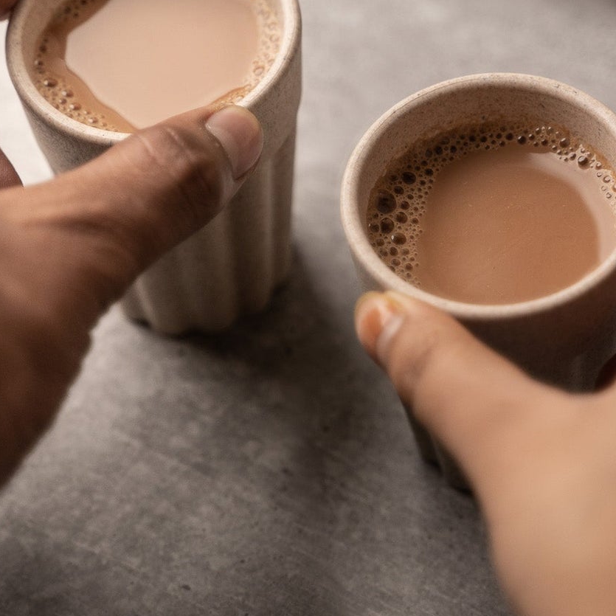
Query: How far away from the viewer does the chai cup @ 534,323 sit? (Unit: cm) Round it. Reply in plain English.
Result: Roughly 39 centimetres.
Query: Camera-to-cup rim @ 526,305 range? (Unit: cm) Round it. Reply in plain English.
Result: About 39 centimetres.
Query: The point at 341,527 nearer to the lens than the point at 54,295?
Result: No
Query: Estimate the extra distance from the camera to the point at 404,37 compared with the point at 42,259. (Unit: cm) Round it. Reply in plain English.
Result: The point at 404,37 sits 19 centimetres further back.
